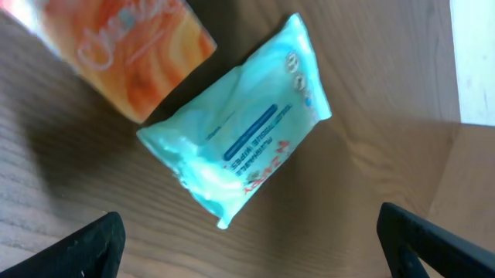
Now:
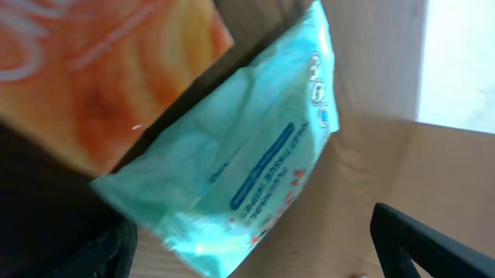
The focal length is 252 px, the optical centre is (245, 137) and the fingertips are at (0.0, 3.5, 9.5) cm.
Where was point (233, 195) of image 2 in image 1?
[225, 150]
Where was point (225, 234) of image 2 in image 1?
[221, 179]
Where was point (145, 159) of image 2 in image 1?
[167, 122]
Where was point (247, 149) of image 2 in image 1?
[236, 119]
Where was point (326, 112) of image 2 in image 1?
[309, 99]
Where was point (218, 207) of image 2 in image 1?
[214, 157]
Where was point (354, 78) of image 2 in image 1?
[357, 75]
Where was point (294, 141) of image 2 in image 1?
[277, 118]
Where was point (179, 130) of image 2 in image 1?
[189, 107]
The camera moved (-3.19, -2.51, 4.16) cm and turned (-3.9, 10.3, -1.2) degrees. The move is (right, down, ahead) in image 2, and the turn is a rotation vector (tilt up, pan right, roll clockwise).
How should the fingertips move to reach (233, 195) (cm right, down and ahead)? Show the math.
Same point in image 1: (225, 150)
Lens distortion: small
Without the rotation = (225, 150) rotated by (3.9, -10.3, 1.2) degrees = (178, 132)
Shift in y = 132 − 195 = -63 px
Pixels from centre = 132 − 137 = -5 px
Depth = (focal length × move down − pixels from centre × move ahead) ÷ shift = (252 × (-2.51) − (-5) × 4.16) ÷ (-63) = (-632.52 − (-20.8)) ÷ (-63) = -611.72 ÷ (-63) = 9.7 cm
Right of the camera = (x − centre x) × depth ÷ focal length = (233 − 245) × 9.7 ÷ 252 = -0.5 cm
Down from the camera = (y − centre y) × depth ÷ focal length = (195 − 137) × 9.7 ÷ 252 = 2.2 cm
From the fingertips = (right, down, depth) − fingertips = (-0.5, 2.2, 9.7) − (0.0, 3.5, 9.5) = (-0.5, -1.3, 0.2) cm
Would closing now pinch that exact spot? maybe
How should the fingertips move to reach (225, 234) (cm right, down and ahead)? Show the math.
Same point in image 1: (221, 179)
Lens distortion: small
Without the rotation = (221, 179) rotated by (3.9, -10.3, 1.2) degrees = (174, 162)
Shift in y = 162 − 234 = -72 px
Pixels from centre = 162 − 137 = 25 px
Depth = (focal length × move down − pixels from centre × move ahead) ÷ shift = (252 × (-2.51) − 25 × 4.16) ÷ (-72) = (-632.52 − 104) ÷ (-72) = -736.52 ÷ (-72) = 10.2 cm
Right of the camera = (x − centre x) × depth ÷ focal length = (225 − 245) × 10.2 ÷ 252 = -0.8 cm
Down from the camera = (y − centre y) × depth ÷ focal length = (234 − 137) × 10.2 ÷ 252 = 3.9 cm
From the fingertips = (right, down, depth) − fingertips = (-0.8, 3.9, 10.2) − (0.0, 3.5, 9.5) = (-0.8, 0.4, 0.7) cm
Would closing now pinch that exact spot? yes
